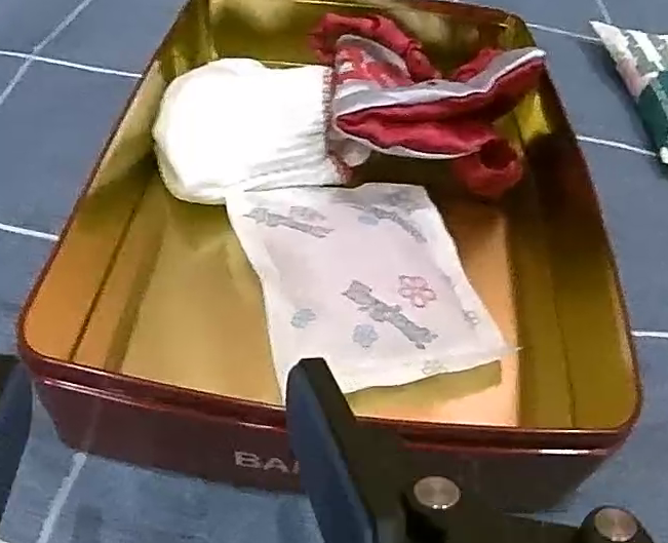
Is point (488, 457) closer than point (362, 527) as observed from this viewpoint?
No

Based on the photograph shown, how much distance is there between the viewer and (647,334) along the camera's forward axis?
0.237 m

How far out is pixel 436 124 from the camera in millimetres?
241

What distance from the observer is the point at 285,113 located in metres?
0.248

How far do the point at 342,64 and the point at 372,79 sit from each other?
0.016 meters

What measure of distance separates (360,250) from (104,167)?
3.71 inches

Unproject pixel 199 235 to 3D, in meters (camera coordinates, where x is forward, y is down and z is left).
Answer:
(0.246, -0.014, 0.053)

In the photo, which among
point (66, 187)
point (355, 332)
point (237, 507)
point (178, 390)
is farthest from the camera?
point (66, 187)

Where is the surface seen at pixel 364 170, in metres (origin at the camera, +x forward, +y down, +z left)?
(0.279, -0.044, -0.014)

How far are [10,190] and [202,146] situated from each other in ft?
0.313

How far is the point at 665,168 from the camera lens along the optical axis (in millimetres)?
311

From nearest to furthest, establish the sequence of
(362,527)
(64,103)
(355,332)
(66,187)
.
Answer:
(362,527)
(355,332)
(66,187)
(64,103)

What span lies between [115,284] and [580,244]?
0.170 metres

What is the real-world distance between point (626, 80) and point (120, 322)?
321 mm

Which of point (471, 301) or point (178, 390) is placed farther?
point (471, 301)

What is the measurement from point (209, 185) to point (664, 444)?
0.203 meters

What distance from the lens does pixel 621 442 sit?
0.157 metres

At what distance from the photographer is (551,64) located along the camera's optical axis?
370mm

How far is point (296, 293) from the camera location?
213 millimetres

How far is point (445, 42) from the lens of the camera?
31.6 cm

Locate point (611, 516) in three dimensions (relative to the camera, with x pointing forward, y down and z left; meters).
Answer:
(0.080, 0.035, -0.042)

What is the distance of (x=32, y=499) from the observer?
6.65 inches
